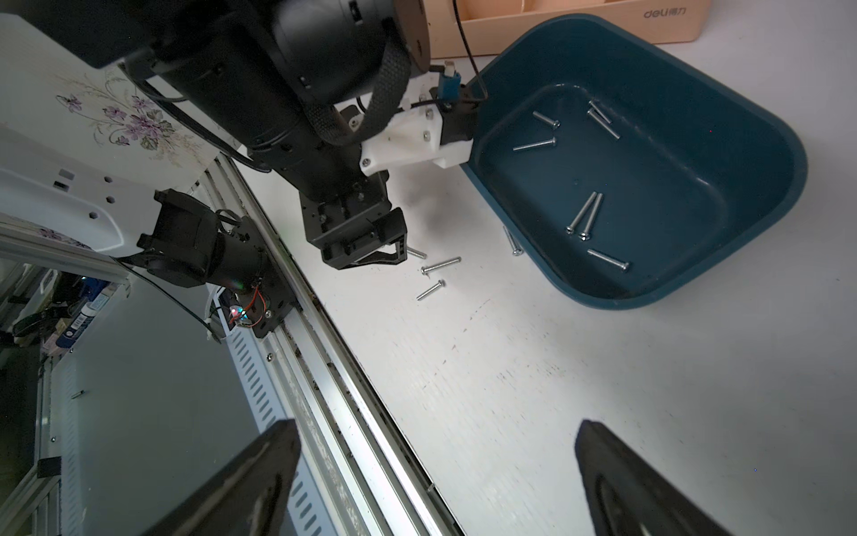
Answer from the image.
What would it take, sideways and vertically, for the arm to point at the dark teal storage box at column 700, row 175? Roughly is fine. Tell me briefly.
22 cm to the right and 4 cm up, roughly.
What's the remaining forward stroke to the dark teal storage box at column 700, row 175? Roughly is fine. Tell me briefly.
Roughly 19 cm ahead of the tips.
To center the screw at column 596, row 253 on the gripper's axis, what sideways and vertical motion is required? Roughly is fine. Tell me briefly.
It's 14 cm to the right and 2 cm down.
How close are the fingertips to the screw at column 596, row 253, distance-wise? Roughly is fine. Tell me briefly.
Roughly 23 cm.
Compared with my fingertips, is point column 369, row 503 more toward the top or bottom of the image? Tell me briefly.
Point column 369, row 503 is nearer the bottom of the image than the fingertips.
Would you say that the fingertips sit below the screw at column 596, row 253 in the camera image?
Yes.
